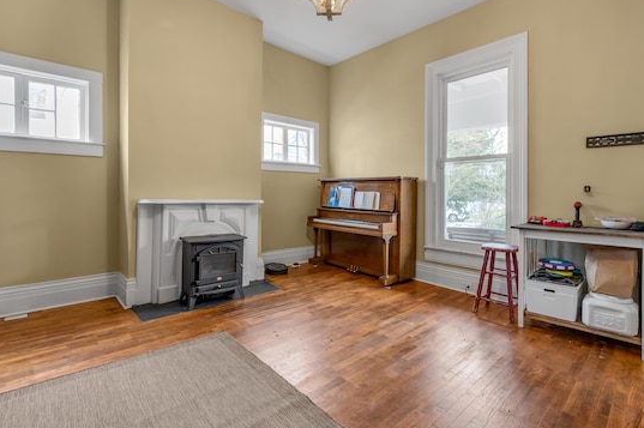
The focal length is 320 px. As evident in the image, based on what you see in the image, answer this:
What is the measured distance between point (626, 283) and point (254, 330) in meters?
2.75

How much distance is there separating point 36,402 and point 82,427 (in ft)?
1.30

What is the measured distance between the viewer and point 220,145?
369cm

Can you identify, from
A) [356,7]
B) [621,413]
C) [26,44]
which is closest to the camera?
[621,413]

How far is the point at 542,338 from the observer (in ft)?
8.10

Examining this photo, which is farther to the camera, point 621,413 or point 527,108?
point 527,108

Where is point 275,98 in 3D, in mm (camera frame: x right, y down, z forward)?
(-672, -1680, 4677)

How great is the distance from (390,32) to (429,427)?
4.22 metres

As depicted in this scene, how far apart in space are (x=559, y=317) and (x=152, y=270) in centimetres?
360

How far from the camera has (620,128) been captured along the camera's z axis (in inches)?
101

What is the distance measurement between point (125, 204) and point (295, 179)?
236cm

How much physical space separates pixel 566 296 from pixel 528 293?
0.87ft

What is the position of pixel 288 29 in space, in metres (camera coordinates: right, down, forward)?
(-0.43, -2.40, 4.13)

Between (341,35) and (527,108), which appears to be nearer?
(527,108)

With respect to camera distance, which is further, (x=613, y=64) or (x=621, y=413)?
(x=613, y=64)

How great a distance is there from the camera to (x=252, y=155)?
12.9 ft

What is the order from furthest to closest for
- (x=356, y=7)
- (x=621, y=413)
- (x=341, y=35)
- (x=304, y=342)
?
1. (x=341, y=35)
2. (x=356, y=7)
3. (x=304, y=342)
4. (x=621, y=413)

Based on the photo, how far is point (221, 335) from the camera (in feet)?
8.32

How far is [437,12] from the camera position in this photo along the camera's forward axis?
141 inches

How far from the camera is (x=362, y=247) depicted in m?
4.34

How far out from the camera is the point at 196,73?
136 inches

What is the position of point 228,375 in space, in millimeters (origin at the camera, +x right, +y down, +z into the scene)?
(-550, 956, 1979)

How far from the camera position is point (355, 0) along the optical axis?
135 inches
